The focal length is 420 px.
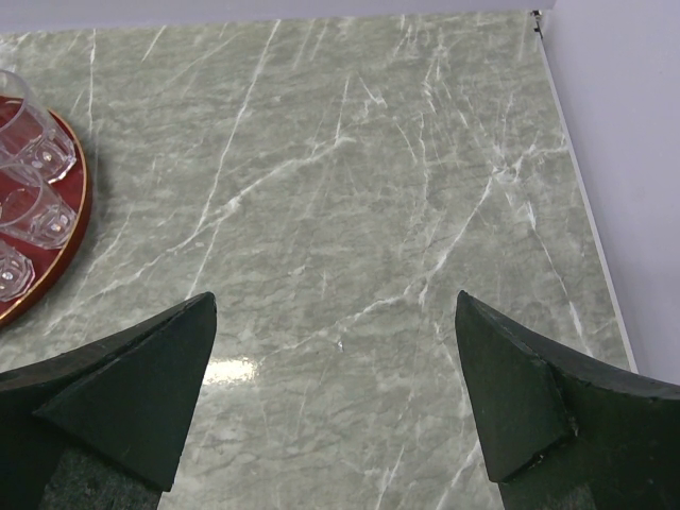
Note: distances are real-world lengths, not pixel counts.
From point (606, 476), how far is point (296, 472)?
0.327 metres

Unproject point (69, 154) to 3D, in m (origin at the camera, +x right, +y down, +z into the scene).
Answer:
(-0.300, -0.106, 0.446)

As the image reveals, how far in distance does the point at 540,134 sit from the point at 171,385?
472 mm

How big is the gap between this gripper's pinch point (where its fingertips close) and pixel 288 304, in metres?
0.256

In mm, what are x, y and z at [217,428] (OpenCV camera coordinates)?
(-113, 152, 358)

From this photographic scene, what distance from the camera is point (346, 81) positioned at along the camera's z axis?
500 millimetres

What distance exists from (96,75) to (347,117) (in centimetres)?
31.8

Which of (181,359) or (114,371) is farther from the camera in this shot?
(181,359)

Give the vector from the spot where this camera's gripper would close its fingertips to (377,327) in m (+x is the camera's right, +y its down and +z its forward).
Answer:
(0.033, 0.051, 0.239)

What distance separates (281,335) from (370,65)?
340mm

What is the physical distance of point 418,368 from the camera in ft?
1.227

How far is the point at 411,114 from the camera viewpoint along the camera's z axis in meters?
0.480

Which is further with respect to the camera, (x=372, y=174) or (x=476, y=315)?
(x=372, y=174)

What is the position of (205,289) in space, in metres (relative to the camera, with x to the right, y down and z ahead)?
(-0.138, 0.036, 0.405)

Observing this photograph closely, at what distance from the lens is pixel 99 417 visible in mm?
82

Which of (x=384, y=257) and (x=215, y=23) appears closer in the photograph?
(x=384, y=257)

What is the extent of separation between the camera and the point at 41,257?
16.34 inches

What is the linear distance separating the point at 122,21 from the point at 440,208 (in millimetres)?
478

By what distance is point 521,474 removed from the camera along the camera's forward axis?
93mm

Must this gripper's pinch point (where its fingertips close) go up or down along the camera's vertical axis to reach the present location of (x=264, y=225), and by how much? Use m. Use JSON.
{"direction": "up", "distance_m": 0.046}

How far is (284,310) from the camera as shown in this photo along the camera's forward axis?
15.57 inches

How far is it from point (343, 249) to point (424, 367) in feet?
0.446

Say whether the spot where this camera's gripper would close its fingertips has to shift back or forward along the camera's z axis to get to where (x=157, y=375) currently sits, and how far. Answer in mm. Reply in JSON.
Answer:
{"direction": "back", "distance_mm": 43}

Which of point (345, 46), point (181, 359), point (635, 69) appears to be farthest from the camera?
point (345, 46)

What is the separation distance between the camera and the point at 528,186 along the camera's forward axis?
1.449 ft

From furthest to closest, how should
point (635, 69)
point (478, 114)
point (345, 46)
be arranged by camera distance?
point (345, 46) > point (478, 114) > point (635, 69)

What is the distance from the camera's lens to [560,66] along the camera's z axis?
514mm
